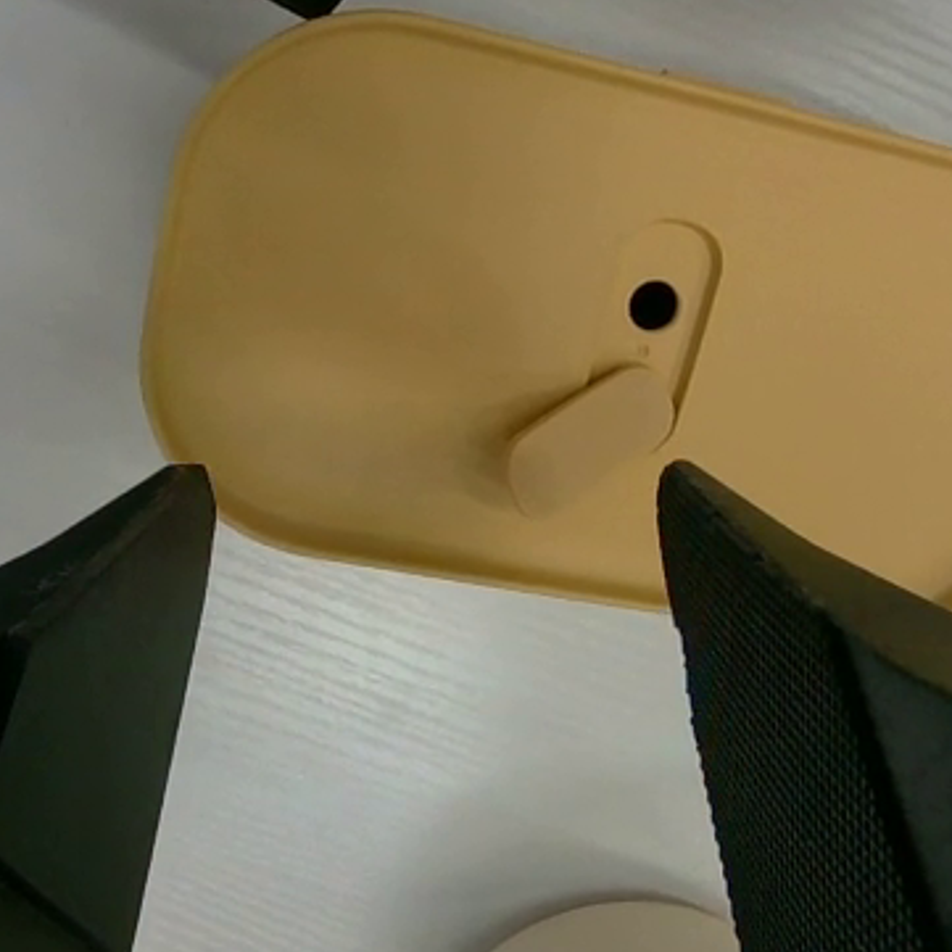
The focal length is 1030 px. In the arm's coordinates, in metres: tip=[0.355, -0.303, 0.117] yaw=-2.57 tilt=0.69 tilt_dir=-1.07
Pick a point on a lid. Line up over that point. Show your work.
Lid: at (478, 278)
Going straight down, the gripper lands at: (415, 407)
Offset right in the picture ~ 0.011 m
Offset up in the picture ~ 0.025 m
Picture right, in the arm's axes = (cos(yaw), sin(yaw)) = (cos(-2.57), sin(-2.57)) = (-0.841, -0.541)
Picture up, in the arm's axes = (-sin(yaw), cos(yaw)) = (0.541, -0.841)
Move = offset right * picture right + offset up * picture up = 0.011 * (-0.841, -0.541) + 0.025 * (0.541, -0.841) = (0.004, -0.027) m
Target = tip + move = (0.355, -0.303) + (0.004, -0.027) = (0.359, -0.330) m
Length of the move = sqrt(0.004**2 + (-0.027)**2) = 0.027 m
Lined up before moving (within 0.02 m)? 0.027 >= 0.02, so no
